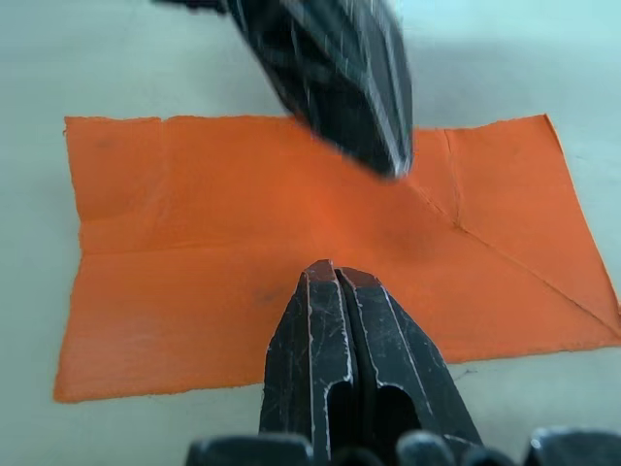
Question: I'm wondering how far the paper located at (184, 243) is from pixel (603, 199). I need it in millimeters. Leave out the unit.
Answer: 143

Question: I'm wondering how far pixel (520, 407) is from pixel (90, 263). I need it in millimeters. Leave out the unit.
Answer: 127

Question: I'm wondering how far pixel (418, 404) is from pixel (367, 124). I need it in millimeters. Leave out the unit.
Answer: 60

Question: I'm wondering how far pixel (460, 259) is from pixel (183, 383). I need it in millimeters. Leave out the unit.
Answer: 86

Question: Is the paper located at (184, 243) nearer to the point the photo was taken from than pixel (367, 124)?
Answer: No

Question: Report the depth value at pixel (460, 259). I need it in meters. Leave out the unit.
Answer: 0.116

